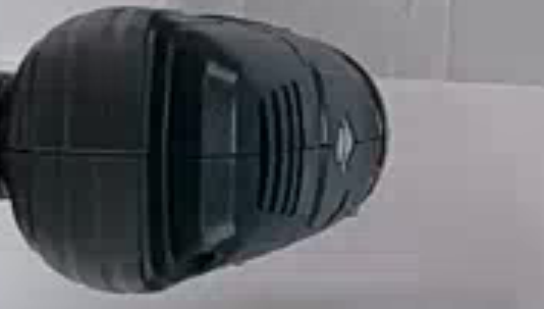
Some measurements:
* **camera range to the point at (x=490, y=197):** 13.8 in
* **the point at (x=408, y=53) camera depth:** 36.5 in
* **estimated depth of the point at (x=435, y=114):** 13.7 in
* **viewer distance to the point at (x=392, y=304):** 14.0 in
* **which farther the point at (x=447, y=29) or the point at (x=536, y=133):** The point at (x=447, y=29)
* **Euclidean distance the point at (x=447, y=29) to the point at (x=356, y=22):** 5.0 in
* **distance the point at (x=536, y=133) to the point at (x=490, y=197):** 1.6 in
* **estimated depth of the point at (x=356, y=22):** 36.4 in
